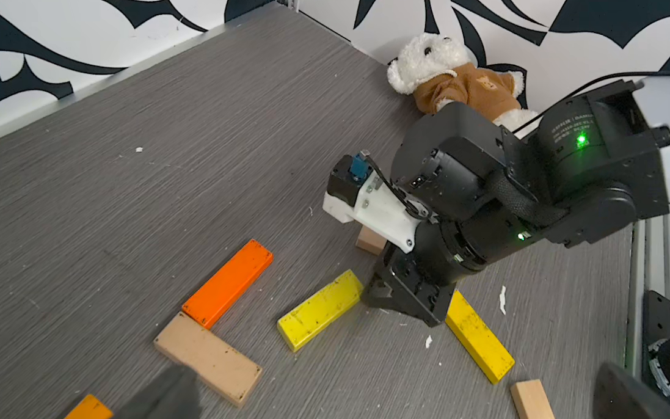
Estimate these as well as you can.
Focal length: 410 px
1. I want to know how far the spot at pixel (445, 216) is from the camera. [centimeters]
Roughly 29.5 centimeters from the viewpoint.
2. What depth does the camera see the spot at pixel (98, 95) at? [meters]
It's roughly 0.554 meters from the lens.
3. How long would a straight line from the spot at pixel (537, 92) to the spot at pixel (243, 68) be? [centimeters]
~49.2 centimeters
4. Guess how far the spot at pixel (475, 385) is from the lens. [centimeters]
41.8 centimeters, roughly.
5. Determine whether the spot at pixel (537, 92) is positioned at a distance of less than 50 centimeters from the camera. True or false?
false
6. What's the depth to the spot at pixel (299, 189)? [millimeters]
That's 522 millimeters.
